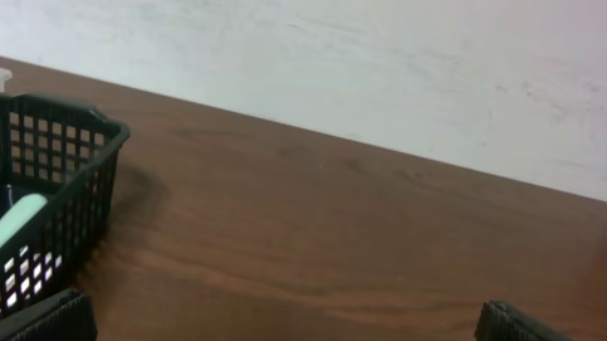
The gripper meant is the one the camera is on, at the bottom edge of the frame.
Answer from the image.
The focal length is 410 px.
find the forward offset of the black basket at pixel (1, 147) from the fingertips along the approach axis
a. 12.8 cm
b. 24.4 cm
b
Which way to the black basket at pixel (1, 147) from the tool tip, left or right?
a. left
b. right
a
